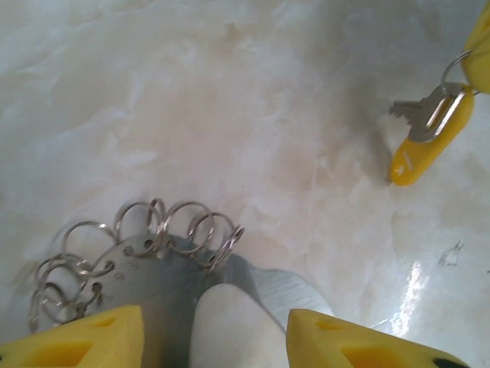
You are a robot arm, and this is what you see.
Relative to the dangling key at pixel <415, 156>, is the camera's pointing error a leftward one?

yes

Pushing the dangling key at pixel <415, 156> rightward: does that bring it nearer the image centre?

no

